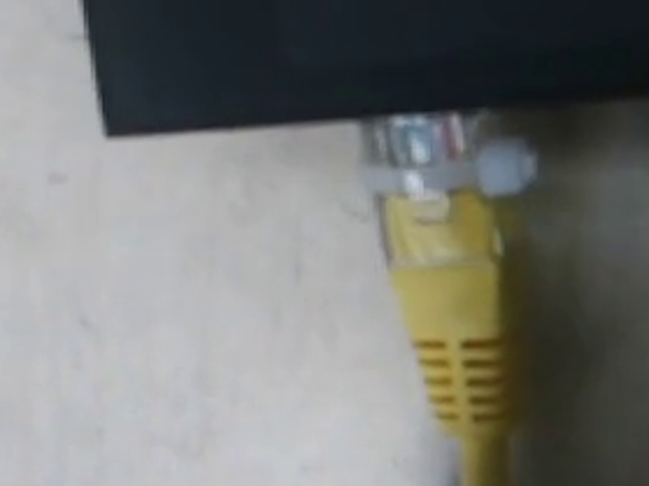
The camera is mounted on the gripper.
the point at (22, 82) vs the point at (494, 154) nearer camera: The point at (494, 154).
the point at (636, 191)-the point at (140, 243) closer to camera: The point at (636, 191).
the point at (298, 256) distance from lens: 12 centimeters.
